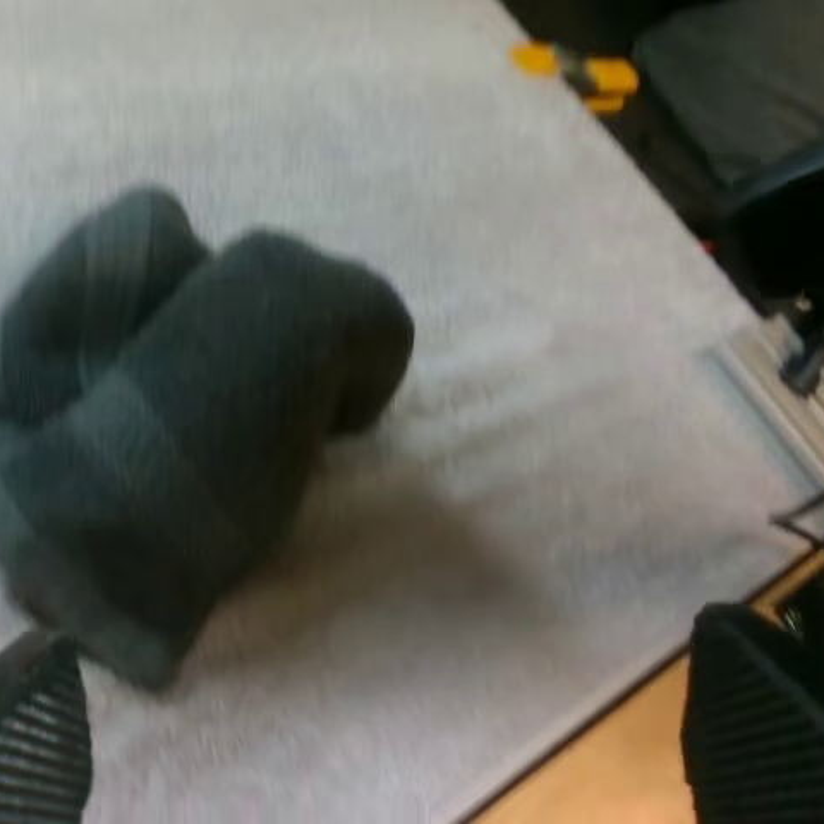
In camera coordinates, the bunched towel at 175,438 has a depth of 348 mm.
The true width of the bunched towel at 175,438 is 141 mm.
